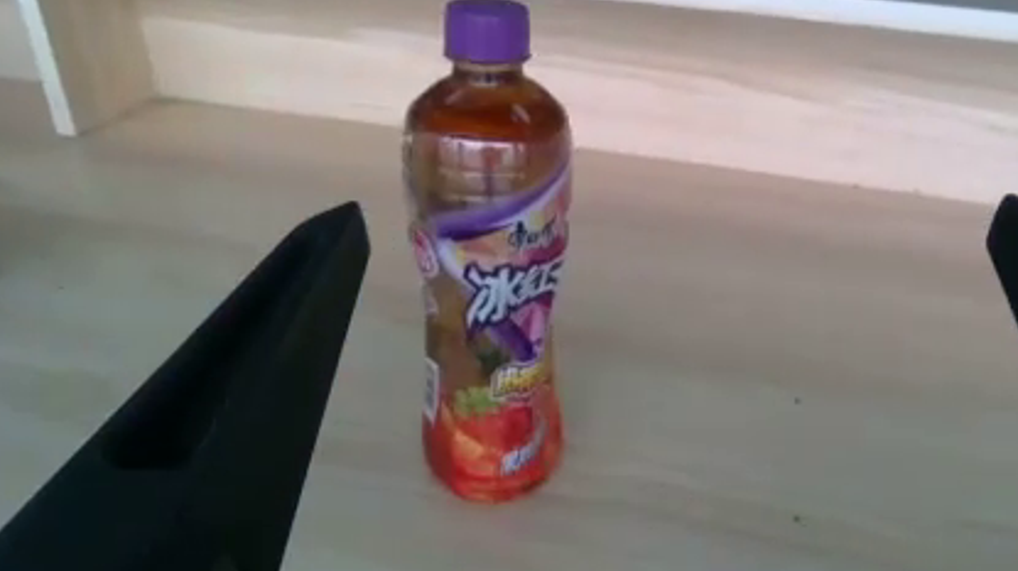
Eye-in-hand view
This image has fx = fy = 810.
Ignore everything else; how wide is the bottle at pixel (489, 145) (mm)? No need to be exact.
55
